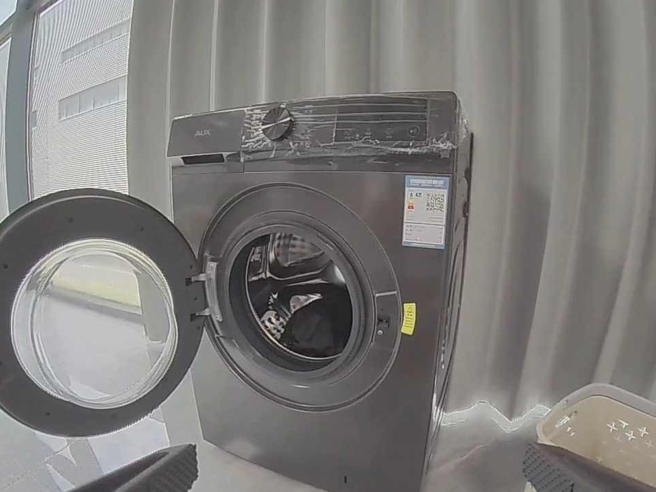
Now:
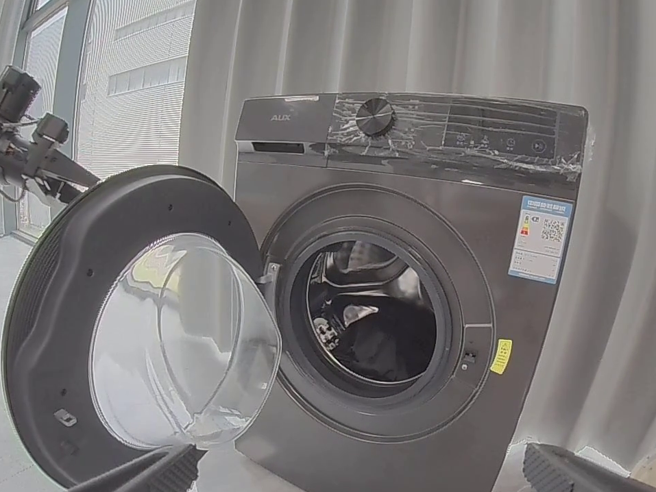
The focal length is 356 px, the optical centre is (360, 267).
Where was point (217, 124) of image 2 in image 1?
[160, 140]
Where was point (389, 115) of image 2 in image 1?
[288, 120]
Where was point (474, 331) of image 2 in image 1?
[383, 299]
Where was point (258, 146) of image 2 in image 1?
[186, 160]
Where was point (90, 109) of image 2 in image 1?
[42, 135]
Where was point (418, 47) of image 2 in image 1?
[334, 51]
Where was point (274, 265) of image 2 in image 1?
[213, 264]
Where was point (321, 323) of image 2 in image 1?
[270, 314]
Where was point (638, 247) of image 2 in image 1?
[554, 212]
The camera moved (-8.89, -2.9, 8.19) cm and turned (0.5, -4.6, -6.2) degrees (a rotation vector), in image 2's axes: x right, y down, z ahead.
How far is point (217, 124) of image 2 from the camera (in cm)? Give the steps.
Match in image 1: (160, 140)
Lens distortion: too large to triangulate
Estimated depth ≈ 116.4 cm
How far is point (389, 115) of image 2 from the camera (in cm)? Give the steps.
Match in image 1: (288, 120)
Lens distortion: too large to triangulate
Estimated depth ≈ 48.9 cm
